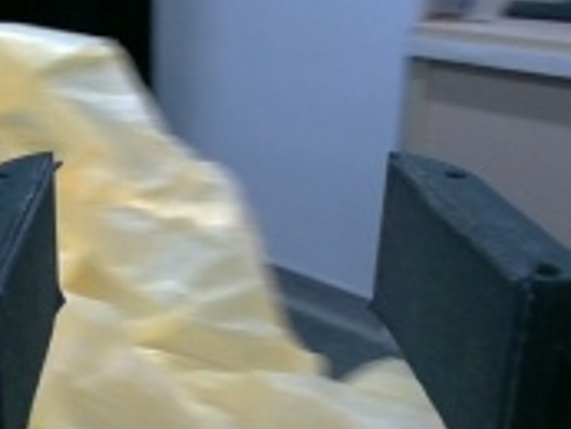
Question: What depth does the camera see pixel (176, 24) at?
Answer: Around 179 centimetres

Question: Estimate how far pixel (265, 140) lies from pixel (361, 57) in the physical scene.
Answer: Around 33 centimetres

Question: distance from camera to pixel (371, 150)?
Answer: Around 163 centimetres

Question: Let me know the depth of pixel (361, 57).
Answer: Around 157 centimetres

